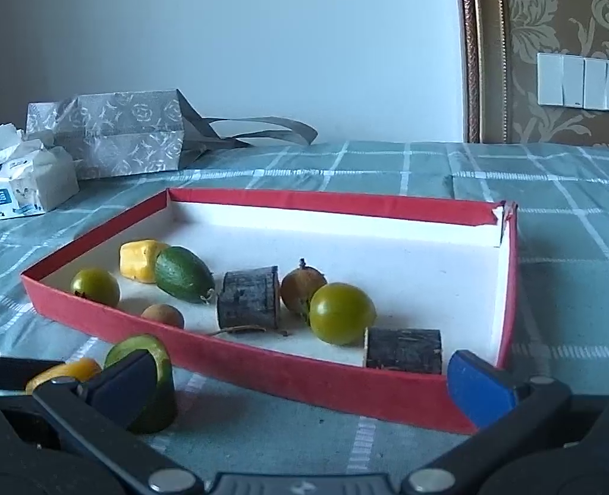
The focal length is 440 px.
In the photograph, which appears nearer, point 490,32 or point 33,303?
point 33,303

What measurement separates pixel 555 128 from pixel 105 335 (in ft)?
2.405

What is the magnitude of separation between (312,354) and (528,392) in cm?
15.8

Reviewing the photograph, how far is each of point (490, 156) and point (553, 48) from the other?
0.866 feet

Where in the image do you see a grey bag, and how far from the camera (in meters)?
(110, 135), 0.597 meters

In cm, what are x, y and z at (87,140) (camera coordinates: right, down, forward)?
(-32.6, -16.1, 59.9)

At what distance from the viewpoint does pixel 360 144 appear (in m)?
0.647

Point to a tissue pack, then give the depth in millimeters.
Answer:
(21, 182), 491 millimeters

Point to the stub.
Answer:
(160, 391)

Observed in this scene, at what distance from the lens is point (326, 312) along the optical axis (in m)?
0.227

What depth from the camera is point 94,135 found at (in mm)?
599

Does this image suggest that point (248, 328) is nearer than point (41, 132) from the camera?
Yes

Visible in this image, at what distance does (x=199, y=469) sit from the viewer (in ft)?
0.551

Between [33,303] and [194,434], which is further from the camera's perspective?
[33,303]

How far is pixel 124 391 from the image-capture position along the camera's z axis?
10.0 centimetres

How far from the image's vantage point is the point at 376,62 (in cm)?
74.6

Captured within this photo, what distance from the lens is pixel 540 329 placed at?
9.00 inches

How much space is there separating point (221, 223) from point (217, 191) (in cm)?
3.0

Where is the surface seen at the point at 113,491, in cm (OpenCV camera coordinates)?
(-2.7, 3.4, 5.1)

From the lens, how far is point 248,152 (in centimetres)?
67.5
